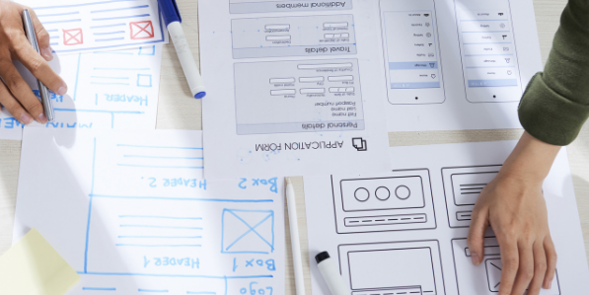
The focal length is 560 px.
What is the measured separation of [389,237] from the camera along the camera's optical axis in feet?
2.52

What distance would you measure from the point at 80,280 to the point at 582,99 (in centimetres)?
68

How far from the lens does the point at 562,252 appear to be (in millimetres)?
796

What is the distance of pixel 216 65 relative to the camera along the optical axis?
2.69ft

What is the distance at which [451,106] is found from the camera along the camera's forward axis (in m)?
0.85

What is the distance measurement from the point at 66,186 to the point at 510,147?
0.62 m

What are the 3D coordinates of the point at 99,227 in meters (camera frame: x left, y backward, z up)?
(0.26, -0.71, -0.10)

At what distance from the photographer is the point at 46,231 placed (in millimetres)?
704

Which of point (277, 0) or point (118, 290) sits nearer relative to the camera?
point (118, 290)

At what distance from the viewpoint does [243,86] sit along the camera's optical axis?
0.82 m

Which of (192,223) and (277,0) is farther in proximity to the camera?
(277,0)

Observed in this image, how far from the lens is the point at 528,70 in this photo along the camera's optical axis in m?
0.88

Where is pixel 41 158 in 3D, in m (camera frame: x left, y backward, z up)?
(0.35, -0.74, -0.01)

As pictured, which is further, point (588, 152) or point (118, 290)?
point (588, 152)

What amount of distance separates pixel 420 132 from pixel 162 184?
371mm

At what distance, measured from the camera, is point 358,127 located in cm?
82

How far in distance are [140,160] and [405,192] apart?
0.37 m

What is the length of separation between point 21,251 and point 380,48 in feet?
1.91

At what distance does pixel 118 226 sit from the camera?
72cm

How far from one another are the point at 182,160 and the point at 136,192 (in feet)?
0.25

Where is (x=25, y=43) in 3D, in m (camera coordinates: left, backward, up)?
(0.38, -0.76, 0.15)
